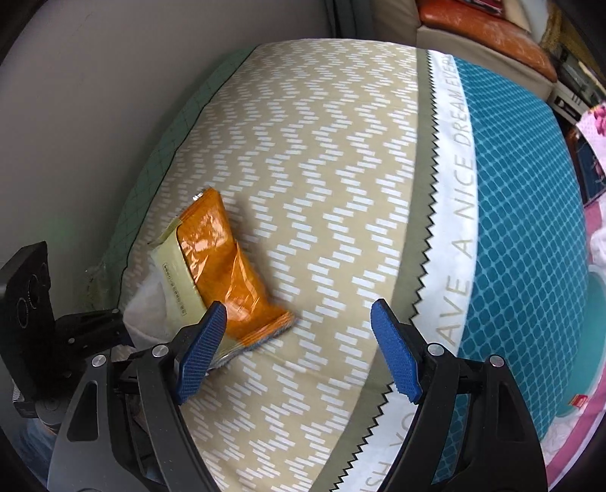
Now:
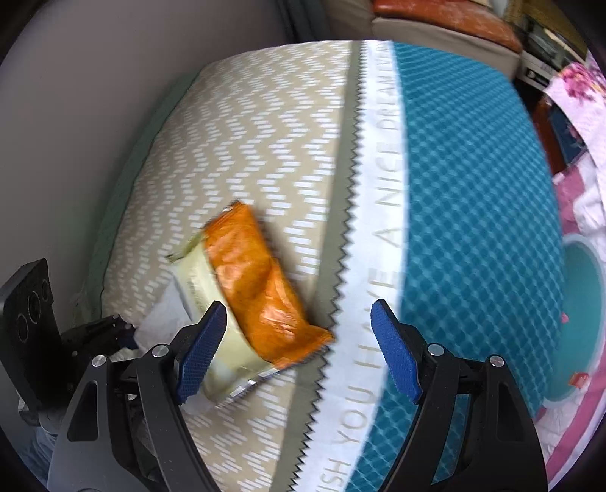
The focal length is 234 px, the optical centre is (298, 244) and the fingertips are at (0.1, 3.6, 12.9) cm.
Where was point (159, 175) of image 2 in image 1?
[208, 148]
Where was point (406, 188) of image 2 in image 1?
[477, 203]
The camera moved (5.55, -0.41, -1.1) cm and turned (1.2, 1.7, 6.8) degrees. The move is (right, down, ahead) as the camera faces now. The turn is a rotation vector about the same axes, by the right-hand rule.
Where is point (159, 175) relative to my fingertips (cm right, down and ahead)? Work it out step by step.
Same point in image 1: (208, 148)
Lens distortion: too large to triangulate
Depth by eye ≈ 25.2 cm
Right of the camera ≈ -18.0 cm
Down from the camera ≈ -9.0 cm
Offset = (right, down, depth) - fingertips = (-18.0, -9.0, 25.2) - (0.1, 3.6, 12.9) = (-18.1, -12.6, 12.3) cm
If I closed now, would that point be between the fingertips? no
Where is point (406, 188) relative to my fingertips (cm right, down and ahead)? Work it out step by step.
Same point in image 1: (477, 203)
Lens distortion: too large to triangulate
Depth by eye ≈ 16.7 cm
Right of the camera ≈ 8.5 cm
Down from the camera ≈ -4.5 cm
Offset = (right, down, depth) - fingertips = (8.5, -4.5, 16.7) - (0.1, 3.6, 12.9) = (8.4, -8.1, 3.8) cm
If I closed now, would that point be between the fingertips? no
